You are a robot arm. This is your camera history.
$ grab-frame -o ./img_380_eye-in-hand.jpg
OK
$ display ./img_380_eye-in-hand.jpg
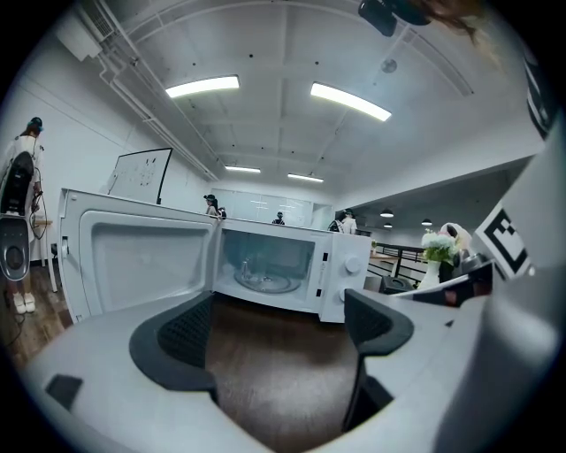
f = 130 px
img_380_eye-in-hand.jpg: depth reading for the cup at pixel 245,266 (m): 0.4
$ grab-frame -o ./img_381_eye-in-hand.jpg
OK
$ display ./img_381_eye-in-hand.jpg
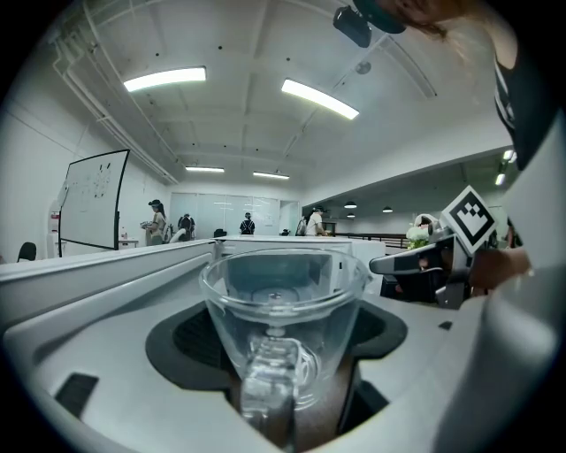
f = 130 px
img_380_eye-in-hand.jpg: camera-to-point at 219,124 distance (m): 3.2
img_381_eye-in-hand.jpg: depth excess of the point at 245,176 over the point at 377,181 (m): 2.5
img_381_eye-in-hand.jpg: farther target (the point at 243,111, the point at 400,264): point at 243,111
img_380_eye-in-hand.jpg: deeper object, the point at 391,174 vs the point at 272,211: point at 272,211
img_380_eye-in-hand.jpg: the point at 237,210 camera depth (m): 5.3
